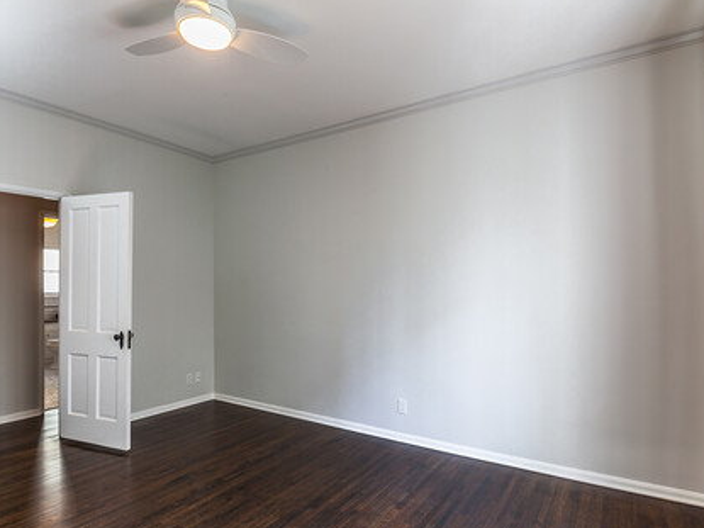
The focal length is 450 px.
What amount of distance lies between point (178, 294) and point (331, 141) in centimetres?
233

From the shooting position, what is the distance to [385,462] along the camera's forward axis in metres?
3.56

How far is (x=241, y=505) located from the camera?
2717mm

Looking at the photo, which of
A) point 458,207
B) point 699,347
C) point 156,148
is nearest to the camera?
point 699,347

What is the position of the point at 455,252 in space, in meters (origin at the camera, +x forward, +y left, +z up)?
(3.88, -0.80, 0.09)

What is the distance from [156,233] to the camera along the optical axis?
456 cm

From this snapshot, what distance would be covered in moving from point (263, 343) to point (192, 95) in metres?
2.64

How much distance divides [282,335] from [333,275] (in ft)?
2.95

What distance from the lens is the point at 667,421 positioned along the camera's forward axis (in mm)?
3217

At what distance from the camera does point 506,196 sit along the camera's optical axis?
12.2 feet

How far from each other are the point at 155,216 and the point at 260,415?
241 centimetres

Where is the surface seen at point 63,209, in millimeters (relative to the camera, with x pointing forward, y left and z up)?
(3666, 2599, 491)

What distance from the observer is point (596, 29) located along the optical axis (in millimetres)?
3049

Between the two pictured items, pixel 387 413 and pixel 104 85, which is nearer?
pixel 104 85

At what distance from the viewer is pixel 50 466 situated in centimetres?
304

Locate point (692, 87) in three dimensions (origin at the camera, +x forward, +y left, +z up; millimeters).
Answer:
(3237, -2053, 1082)

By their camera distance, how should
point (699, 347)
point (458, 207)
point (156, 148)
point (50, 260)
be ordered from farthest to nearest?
1. point (50, 260)
2. point (156, 148)
3. point (458, 207)
4. point (699, 347)

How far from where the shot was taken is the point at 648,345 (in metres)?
3.28

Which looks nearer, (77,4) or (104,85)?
(77,4)

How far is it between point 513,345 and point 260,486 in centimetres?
214

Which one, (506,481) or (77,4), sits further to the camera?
(506,481)

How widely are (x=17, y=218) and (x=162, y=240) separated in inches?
58.9

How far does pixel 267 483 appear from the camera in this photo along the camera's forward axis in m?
3.06
